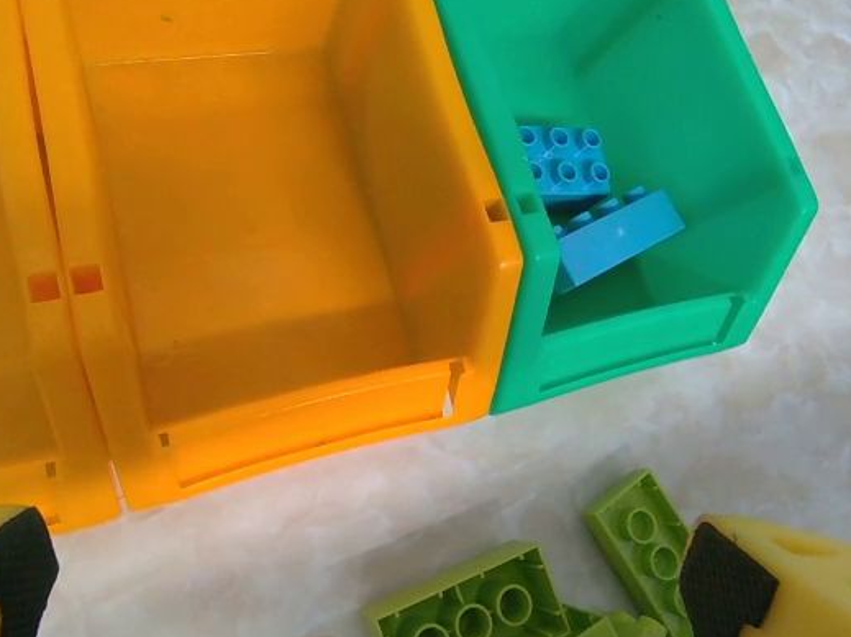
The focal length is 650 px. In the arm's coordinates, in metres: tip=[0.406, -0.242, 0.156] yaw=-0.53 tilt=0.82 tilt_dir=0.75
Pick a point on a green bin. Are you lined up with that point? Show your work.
Green bin: at (582, 9)
Going straight down, the gripper lands at: (245, 530)
Gap right in the image ≈ 0.135 m
Gap up in the image ≈ 0.226 m
Image right, in the arm's axes = (cos(yaw), sin(yaw)) = (cos(-0.53), sin(-0.53)) = (0.863, -0.506)
Image up, in the arm's axes = (-sin(yaw), cos(yaw)) = (0.506, 0.863)
Move = gap right × image right + gap up × image up = 0.135 × (0.863, -0.506) + 0.226 × (0.506, 0.863) = (0.231, 0.127) m
New position = tip + move = (0.406, -0.242) + (0.231, 0.127) = (0.637, -0.115) m
Distance to move = √(0.231² + 0.127²) = 0.264 m
Lined up (within 0.02 m)? 0.264 ≥ 0.02, so no
